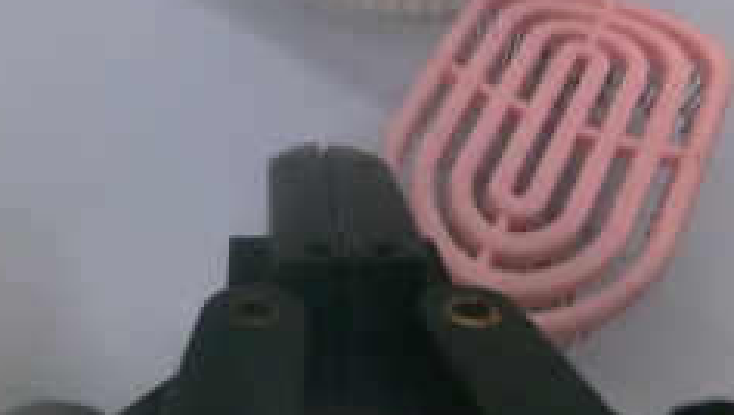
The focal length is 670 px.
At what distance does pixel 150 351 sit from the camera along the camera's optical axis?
0.179 metres

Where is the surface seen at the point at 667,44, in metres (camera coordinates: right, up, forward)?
(0.082, 0.045, 0.196)

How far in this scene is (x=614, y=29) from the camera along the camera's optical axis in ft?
0.669

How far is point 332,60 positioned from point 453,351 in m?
0.174

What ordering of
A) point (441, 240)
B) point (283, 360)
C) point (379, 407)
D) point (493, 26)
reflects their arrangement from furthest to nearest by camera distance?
point (493, 26)
point (441, 240)
point (379, 407)
point (283, 360)

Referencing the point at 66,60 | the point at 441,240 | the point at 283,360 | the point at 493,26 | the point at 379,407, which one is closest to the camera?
the point at 283,360

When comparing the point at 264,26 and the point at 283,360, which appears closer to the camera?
the point at 283,360

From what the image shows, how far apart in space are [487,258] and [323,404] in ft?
0.298

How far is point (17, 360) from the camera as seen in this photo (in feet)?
0.571

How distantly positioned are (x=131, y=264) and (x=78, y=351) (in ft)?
0.091

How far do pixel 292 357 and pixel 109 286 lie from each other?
13.9 cm

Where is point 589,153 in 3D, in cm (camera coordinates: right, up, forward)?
(5.6, 1.4, 18.2)

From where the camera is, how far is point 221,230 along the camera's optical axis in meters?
0.197

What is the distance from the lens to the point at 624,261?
19.5cm

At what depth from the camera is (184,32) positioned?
0.752 feet

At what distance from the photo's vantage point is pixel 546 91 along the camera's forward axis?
18.7 cm

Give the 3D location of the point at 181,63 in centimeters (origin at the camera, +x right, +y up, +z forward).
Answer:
(-6.4, 5.0, 22.3)

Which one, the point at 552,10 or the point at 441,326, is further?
the point at 552,10

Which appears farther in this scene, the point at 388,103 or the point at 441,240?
the point at 388,103

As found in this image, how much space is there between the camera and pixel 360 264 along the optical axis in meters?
0.079

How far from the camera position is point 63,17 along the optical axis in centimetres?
22.9

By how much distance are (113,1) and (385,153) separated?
0.429ft

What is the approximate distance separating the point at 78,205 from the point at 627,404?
0.161 meters
